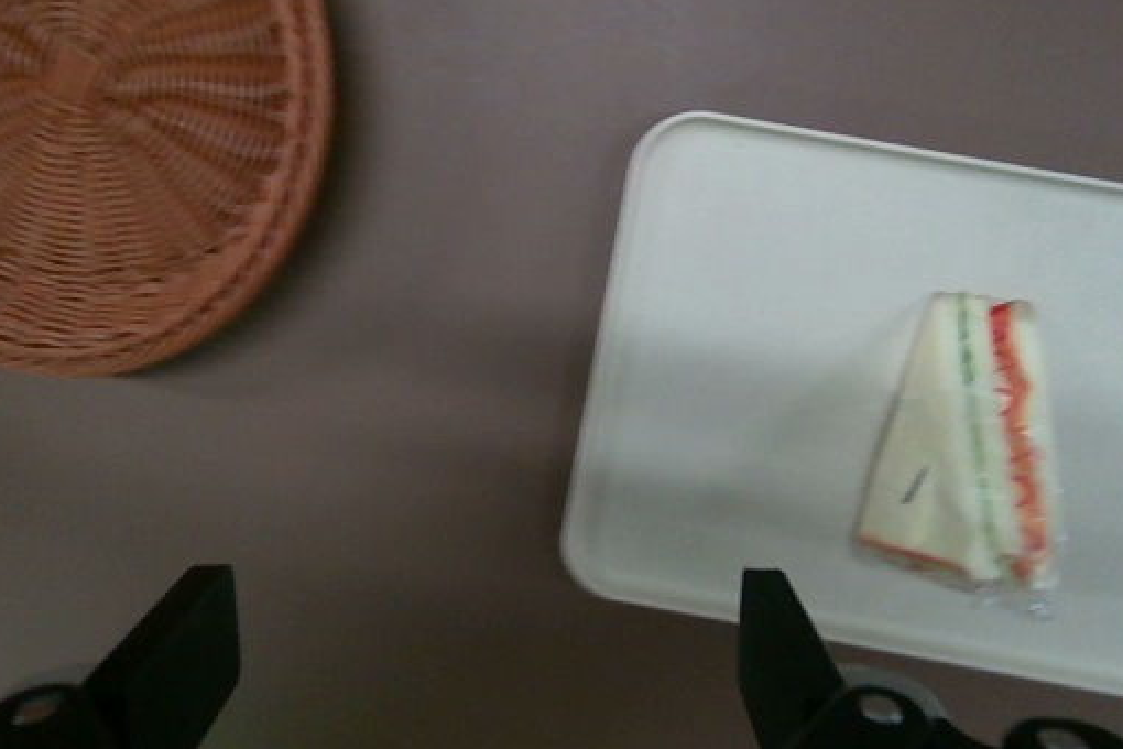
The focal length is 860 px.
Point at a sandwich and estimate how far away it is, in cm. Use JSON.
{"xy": [967, 470], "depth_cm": 37.1}
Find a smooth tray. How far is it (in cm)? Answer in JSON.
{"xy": [729, 316], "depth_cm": 44.2}
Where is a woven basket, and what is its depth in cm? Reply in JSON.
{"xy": [58, 51], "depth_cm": 43.5}
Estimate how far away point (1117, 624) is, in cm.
45.4
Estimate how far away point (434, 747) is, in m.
0.506
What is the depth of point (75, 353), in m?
0.425
